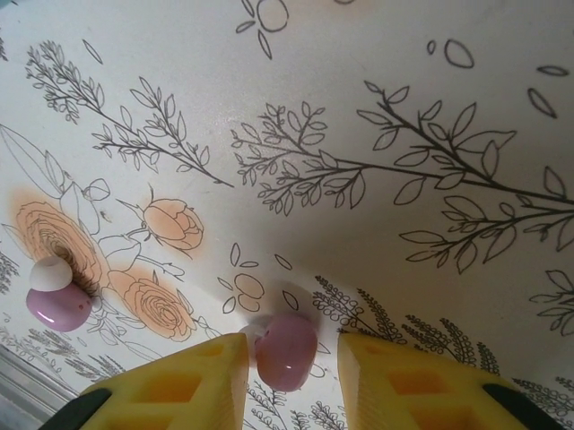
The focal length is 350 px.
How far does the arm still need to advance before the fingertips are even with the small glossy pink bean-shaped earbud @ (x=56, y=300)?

2.6 centimeters

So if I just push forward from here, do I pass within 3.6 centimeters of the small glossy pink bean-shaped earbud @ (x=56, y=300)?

No

